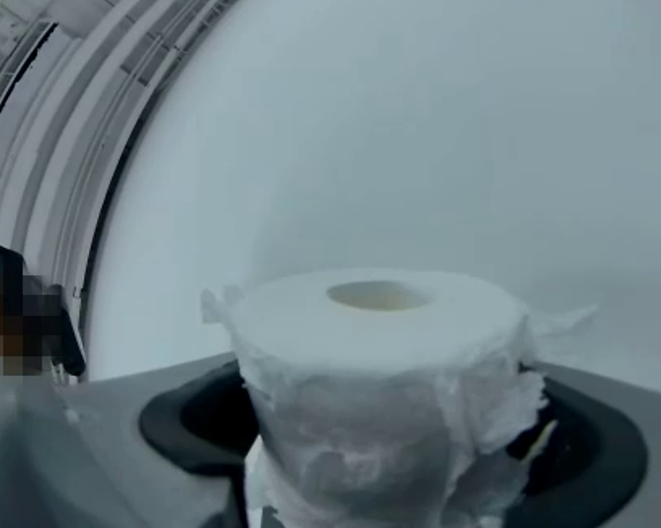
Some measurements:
the spot at (407, 135) depth from viewpoint:
25.2 centimetres.
the spot at (170, 162) z distance from camera:
68.2 centimetres.
depth to the spot at (541, 41):
16.4 centimetres.
